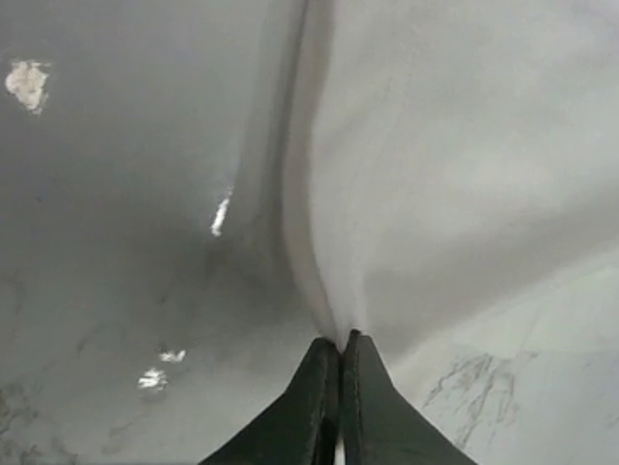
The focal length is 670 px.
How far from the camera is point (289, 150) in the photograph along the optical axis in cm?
13.5

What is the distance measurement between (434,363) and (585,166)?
0.251 feet

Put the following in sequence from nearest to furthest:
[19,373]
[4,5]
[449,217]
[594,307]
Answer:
[4,5], [19,373], [449,217], [594,307]

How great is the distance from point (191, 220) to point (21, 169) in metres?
0.032

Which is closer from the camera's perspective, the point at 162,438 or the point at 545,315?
the point at 162,438

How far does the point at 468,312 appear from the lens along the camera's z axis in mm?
193

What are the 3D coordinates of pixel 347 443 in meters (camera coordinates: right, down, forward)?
(0.005, 0.028, 0.087)

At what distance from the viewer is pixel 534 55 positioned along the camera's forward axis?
0.167m

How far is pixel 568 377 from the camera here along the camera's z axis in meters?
0.267

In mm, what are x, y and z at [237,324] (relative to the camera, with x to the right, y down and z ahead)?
(-15, 20, 144)

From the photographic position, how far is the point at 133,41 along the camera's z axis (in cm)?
10.8

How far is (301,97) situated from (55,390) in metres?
0.072

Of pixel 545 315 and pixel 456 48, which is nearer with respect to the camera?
pixel 456 48

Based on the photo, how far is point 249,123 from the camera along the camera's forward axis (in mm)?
127

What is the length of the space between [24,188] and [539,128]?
13.3 cm

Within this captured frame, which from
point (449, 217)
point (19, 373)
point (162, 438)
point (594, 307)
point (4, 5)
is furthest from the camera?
point (594, 307)

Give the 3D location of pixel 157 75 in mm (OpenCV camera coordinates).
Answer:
(-25, -26, 113)

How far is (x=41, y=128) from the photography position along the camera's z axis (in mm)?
105

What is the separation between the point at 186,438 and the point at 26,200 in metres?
0.067

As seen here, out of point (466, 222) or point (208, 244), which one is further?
point (466, 222)

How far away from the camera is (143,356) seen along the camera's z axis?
132 millimetres

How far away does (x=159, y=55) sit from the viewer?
0.367 ft

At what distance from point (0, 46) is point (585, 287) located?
0.684ft
